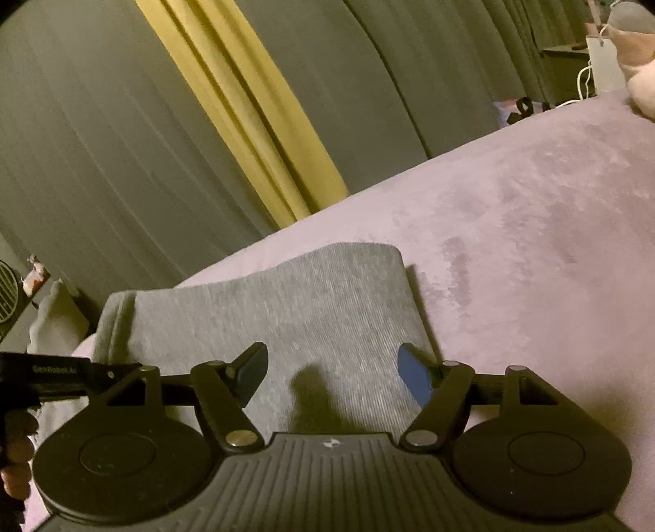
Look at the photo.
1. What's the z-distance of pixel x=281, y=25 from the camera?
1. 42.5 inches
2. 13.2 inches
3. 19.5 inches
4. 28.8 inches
4.
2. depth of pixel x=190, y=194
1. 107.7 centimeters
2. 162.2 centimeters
1.
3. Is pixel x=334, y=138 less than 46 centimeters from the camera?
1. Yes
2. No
2.
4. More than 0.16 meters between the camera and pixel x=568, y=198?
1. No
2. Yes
2.
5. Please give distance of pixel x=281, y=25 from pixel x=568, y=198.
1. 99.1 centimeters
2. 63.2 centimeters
1.
